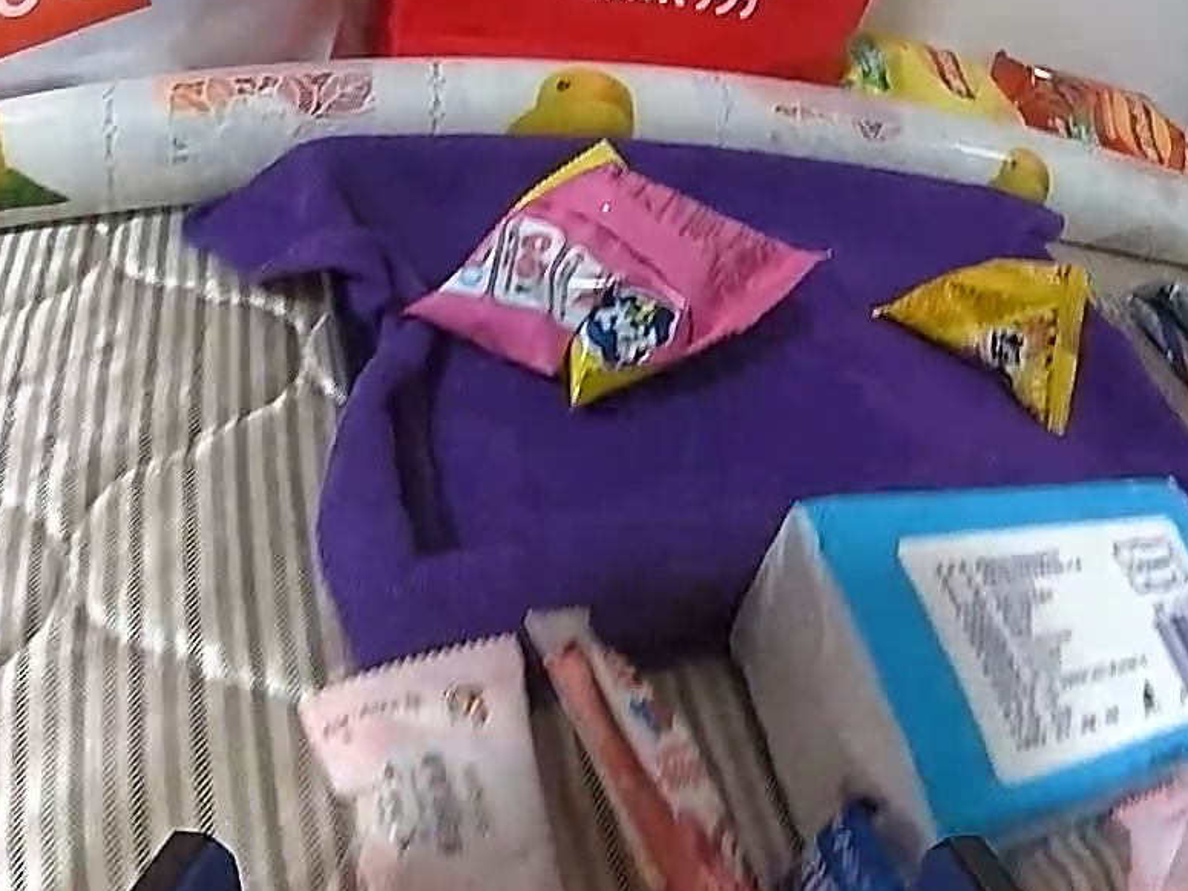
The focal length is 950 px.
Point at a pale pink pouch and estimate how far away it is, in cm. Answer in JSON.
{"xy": [442, 812], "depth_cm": 19.7}
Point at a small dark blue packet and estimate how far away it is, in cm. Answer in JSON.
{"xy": [845, 884], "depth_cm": 18.3}
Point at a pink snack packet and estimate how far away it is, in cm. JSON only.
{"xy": [607, 278], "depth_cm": 26.9}
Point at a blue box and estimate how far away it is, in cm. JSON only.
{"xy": [1040, 646], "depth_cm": 20.7}
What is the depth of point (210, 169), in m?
0.307
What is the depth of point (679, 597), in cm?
23.6
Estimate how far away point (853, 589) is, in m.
0.206
